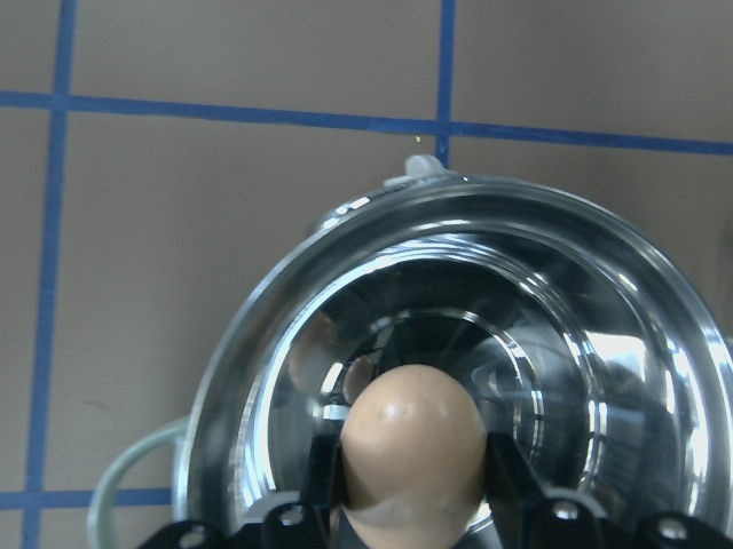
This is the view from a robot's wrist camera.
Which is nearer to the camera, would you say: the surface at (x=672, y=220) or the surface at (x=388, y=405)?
surface at (x=388, y=405)

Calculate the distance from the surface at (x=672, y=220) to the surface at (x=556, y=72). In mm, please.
137

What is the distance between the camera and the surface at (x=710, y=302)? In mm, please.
385

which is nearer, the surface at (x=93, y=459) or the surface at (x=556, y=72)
surface at (x=93, y=459)

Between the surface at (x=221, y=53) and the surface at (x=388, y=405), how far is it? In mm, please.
283

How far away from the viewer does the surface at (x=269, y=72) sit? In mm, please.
348

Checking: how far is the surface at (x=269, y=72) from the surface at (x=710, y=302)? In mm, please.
351

